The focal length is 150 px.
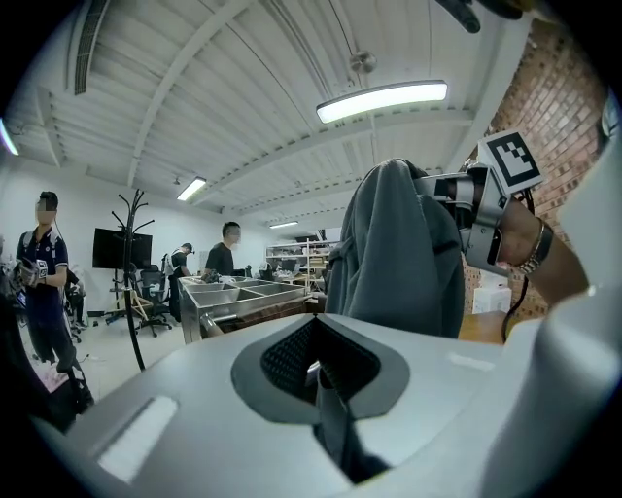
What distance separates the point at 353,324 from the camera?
0.083 m

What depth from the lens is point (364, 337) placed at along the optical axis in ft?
0.220

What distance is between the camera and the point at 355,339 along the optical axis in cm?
6.6

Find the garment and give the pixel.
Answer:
(397, 253)

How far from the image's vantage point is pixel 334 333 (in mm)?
80

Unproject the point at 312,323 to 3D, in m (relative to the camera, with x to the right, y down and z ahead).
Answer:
(0.000, 0.057, 0.094)

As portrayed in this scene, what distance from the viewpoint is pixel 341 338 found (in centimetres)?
7.4

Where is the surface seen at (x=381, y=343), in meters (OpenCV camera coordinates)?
(0.033, 0.049, 0.059)

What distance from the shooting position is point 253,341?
0.207 ft

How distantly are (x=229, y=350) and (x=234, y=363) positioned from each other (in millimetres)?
10

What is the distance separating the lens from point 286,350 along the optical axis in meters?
0.070

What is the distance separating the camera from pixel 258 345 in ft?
0.198
